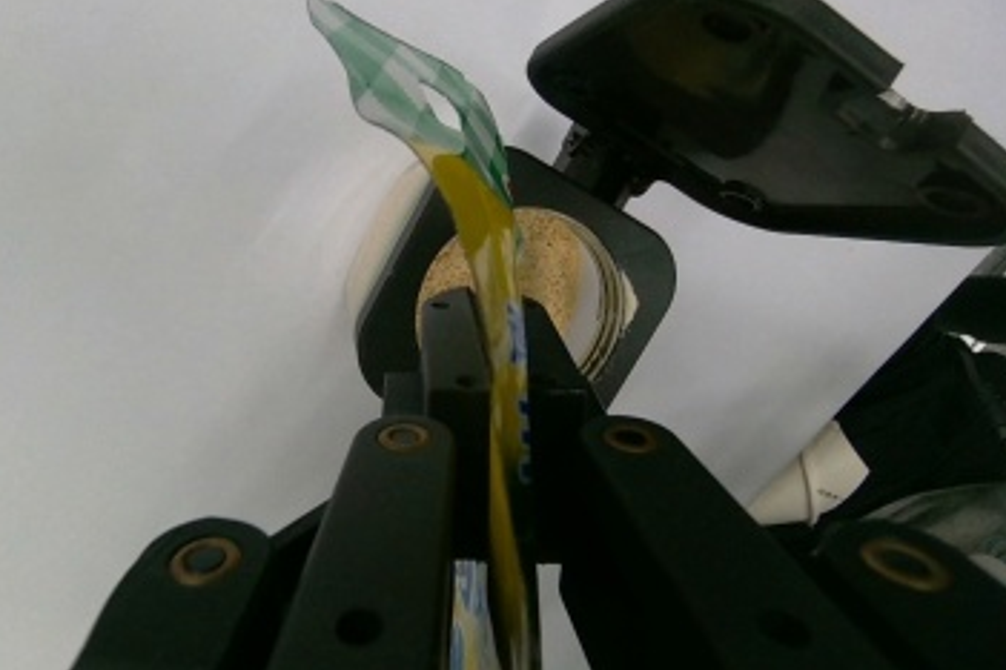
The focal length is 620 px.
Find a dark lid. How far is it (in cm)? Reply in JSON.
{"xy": [726, 81], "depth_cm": 9.9}
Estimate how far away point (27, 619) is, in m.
0.258
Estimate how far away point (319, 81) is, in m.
0.219
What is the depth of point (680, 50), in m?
0.097
